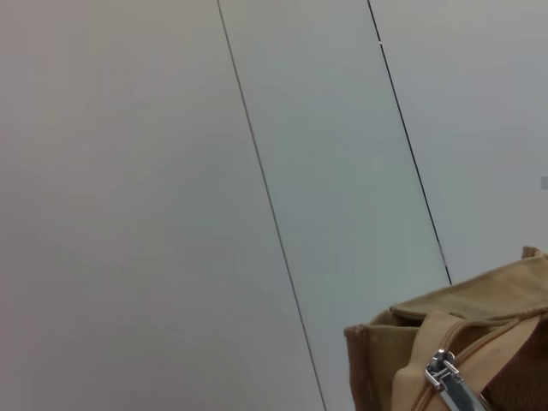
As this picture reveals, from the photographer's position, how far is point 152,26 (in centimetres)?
53.0

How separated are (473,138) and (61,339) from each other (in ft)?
1.742

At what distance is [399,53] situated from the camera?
66.9 centimetres

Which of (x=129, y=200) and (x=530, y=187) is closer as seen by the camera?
(x=129, y=200)

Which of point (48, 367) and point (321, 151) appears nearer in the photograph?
point (48, 367)

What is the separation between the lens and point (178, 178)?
20.42 inches

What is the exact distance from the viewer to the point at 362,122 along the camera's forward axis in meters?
0.643

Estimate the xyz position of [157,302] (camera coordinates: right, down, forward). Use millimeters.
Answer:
(-100, 86, 475)

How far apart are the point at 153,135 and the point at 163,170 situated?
0.118ft

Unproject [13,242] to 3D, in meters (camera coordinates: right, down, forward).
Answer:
(-0.204, 0.028, 0.422)

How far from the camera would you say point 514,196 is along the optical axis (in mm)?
670

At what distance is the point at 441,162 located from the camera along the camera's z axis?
2.216 feet

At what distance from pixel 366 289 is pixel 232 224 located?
183mm

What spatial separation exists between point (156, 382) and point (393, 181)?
0.371 metres

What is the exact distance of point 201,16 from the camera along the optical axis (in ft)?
1.838

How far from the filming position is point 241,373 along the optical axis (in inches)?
19.82

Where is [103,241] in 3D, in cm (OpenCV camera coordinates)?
(-14.6, 2.9, 46.2)

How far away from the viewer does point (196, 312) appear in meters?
0.492

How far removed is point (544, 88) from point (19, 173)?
0.587 metres

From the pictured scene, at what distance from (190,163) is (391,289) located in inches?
11.14

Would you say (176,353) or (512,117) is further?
(512,117)
